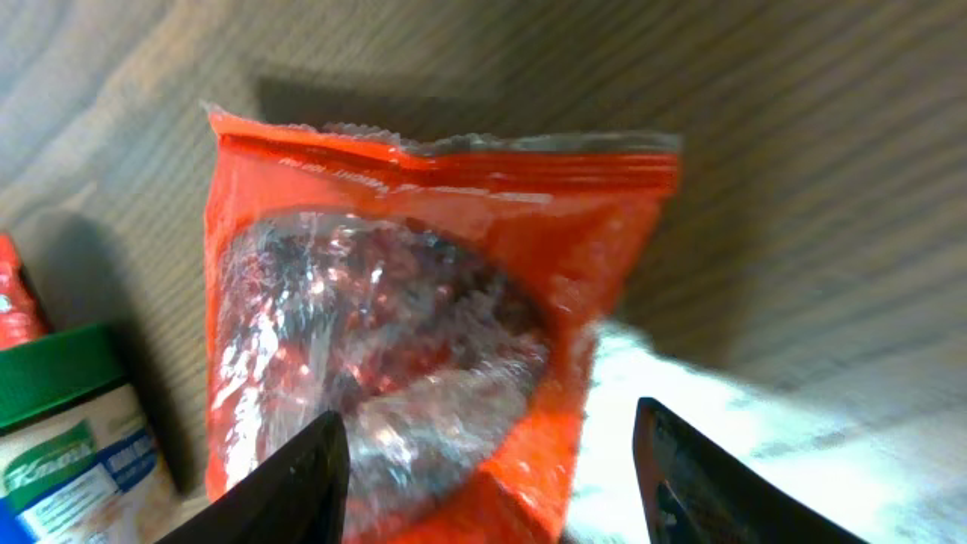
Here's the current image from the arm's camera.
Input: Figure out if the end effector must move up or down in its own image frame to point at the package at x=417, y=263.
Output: It's up.
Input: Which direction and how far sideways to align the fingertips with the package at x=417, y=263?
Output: Roughly 14 mm left.
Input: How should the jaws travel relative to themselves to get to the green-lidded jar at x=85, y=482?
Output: Roughly 123 mm left, 52 mm down and 38 mm forward.
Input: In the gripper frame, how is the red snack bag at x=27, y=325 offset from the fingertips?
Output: Measured from the fingertips in the tool frame, the red snack bag at x=27, y=325 lies 188 mm left, 34 mm down and 101 mm forward.
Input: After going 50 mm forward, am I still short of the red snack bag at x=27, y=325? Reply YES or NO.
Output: YES
